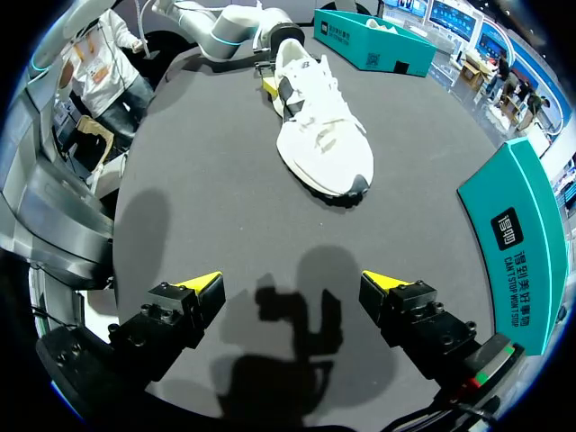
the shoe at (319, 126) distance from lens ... 0.204 m
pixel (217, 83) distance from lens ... 0.390 m
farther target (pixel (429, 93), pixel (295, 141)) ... Pixel (429, 93)
